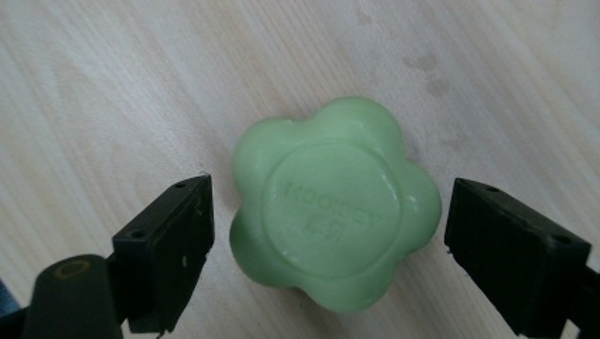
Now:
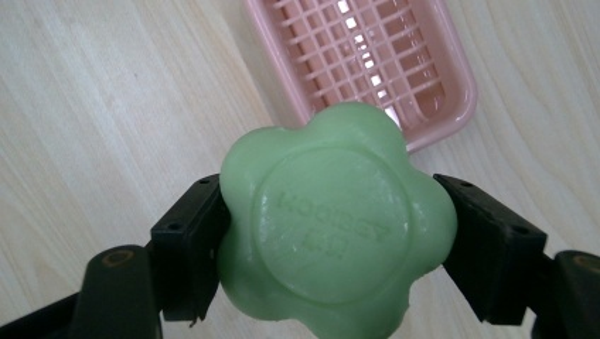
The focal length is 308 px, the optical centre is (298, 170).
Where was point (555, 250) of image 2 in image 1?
out of view
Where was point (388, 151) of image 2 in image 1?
moved
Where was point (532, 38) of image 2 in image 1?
out of view
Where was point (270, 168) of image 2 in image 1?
moved
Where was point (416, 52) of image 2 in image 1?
out of view
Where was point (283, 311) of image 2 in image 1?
moved
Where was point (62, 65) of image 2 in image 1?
out of view
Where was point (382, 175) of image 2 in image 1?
moved
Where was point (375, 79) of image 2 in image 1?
out of view
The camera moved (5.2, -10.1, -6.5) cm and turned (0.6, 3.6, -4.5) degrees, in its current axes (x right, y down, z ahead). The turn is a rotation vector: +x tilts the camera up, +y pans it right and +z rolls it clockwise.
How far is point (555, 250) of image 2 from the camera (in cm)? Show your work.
Same point in image 1: out of view, so can't triangulate
Estimated depth ≈ 18.7 cm
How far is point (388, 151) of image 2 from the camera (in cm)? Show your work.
Same point in image 1: it moved, so can't triangulate
Estimated depth ≈ 7.3 cm
